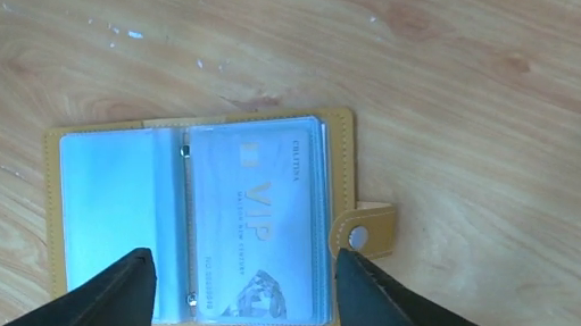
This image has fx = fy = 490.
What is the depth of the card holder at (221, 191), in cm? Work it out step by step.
Real span ≈ 9.9 cm
Edges: (216, 117), (226, 325)
Span in pixels = sqrt((226 - 216)^2 + (325 - 117)^2) = 208 px
Distance from the camera = focal length * real span / span in pixels = 490 * 9.9 / 208 = 23.3 cm
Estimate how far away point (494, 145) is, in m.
0.206
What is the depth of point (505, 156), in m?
0.205
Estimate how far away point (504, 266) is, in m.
0.208
